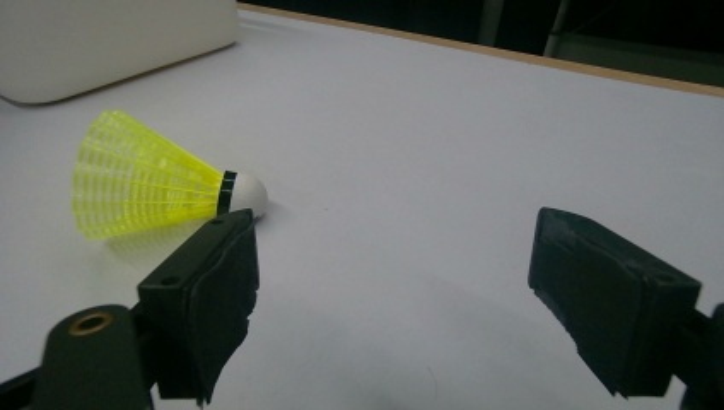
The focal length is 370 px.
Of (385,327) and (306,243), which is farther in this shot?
(306,243)

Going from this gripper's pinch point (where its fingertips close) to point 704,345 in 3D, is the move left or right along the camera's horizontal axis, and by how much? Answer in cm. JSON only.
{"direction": "right", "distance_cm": 4.7}

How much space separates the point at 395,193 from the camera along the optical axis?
0.733ft

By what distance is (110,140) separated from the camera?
16.8 centimetres

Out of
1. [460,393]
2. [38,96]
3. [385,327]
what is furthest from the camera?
[38,96]

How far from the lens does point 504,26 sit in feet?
4.994

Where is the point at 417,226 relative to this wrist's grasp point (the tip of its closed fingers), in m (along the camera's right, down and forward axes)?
(0.022, 0.005, 0.089)

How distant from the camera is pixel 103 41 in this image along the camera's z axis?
32.0cm

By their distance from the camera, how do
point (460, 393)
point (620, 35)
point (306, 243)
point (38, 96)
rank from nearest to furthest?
point (460, 393) < point (306, 243) < point (38, 96) < point (620, 35)

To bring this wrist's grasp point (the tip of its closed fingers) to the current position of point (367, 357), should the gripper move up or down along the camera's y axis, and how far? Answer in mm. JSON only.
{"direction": "down", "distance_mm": 53}

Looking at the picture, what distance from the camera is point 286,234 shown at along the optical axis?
0.195 metres

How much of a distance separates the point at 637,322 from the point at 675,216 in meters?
0.196

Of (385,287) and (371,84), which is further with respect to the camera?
(371,84)

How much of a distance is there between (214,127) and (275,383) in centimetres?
21.1

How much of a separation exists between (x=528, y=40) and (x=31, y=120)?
163.6 centimetres

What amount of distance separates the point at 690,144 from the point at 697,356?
29.2 centimetres

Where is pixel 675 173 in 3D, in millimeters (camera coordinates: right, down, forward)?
(209, -21, 245)

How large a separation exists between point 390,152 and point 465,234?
0.088 meters

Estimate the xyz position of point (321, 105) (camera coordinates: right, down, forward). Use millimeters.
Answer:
(-34, -85, 316)

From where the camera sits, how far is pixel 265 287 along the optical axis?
6.63 inches

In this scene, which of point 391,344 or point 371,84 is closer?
point 391,344

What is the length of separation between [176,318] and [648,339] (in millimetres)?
82

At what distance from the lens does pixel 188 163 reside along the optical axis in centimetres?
18.5

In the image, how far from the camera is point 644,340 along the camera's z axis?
0.218 feet

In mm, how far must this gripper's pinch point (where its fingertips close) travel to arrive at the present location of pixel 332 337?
64

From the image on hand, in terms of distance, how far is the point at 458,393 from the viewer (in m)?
0.134

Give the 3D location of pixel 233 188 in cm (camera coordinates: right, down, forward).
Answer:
(-6.4, -0.8, 18.5)
